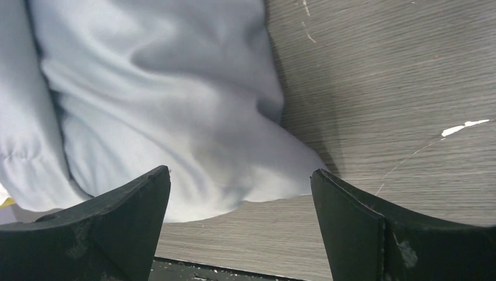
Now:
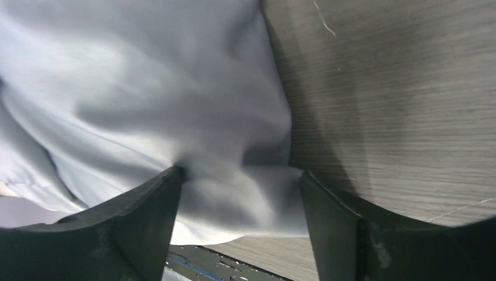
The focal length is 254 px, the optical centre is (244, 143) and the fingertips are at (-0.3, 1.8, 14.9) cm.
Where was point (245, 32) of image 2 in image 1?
[256, 36]
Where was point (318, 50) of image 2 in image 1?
[303, 52]
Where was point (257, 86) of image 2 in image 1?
[263, 72]
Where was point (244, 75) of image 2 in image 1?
[257, 59]
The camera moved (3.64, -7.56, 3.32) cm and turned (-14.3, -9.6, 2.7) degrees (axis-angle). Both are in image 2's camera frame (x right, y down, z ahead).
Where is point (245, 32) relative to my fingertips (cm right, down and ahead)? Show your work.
Same point in image 1: (256, 36)
Lens distortion: small
Corrected for the turn = (256, 36) rotated by (14.3, 9.6, -2.7) degrees = (297, -55)
Parallax in y = -55 - 32 = -87 px
Pixels from centre = -55 - 143 = -198 px
Depth = (focal length · move down - pixels from centre · move ahead) / parallax = (254 · (-7.56) - (-198) · 3.32) / (-87) = (-1920.24 - (-657.36)) / (-87) = -1262.88 / (-87) = 14.5 cm
Right of the camera = (x - centre x) · depth / focal length = (245 - 244) · 14.5 / 254 = 0.1 cm
Down from the camera = (y - centre y) · depth / focal length = (32 - 143) · 14.5 / 254 = -6.3 cm
From the fingertips = (right, down, depth) - fingertips = (0.1, -6.3, 14.5) - (-0.3, 1.8, 14.9) = (0.4, -8.1, -0.4) cm
Would the fingertips close on that exact spot? no
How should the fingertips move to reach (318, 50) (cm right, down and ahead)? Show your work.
Same point in image 1: (303, 52)
Lens distortion: small
Corrected for the turn = (303, 52) rotated by (14.3, 9.6, -2.7) degrees = (356, -42)
Parallax in y = -42 - 50 = -92 px
Pixels from centre = -42 - 143 = -185 px
Depth = (focal length · move down - pixels from centre · move ahead) / parallax = (254 · (-7.56) - (-185) · 3.32) / (-92) = (-1920.24 - (-614.2)) / (-92) = -1306.04 / (-92) = 14.2 cm
Right of the camera = (x - centre x) · depth / focal length = (318 - 244) · 14.2 / 254 = 4.1 cm
Down from the camera = (y - centre y) · depth / focal length = (50 - 143) · 14.2 / 254 = -5.2 cm
From the fingertips = (right, down, depth) - fingertips = (4.1, -5.2, 14.2) - (-0.3, 1.8, 14.9) = (4.4, -7.0, -0.7) cm
Would the fingertips close on that exact spot? no
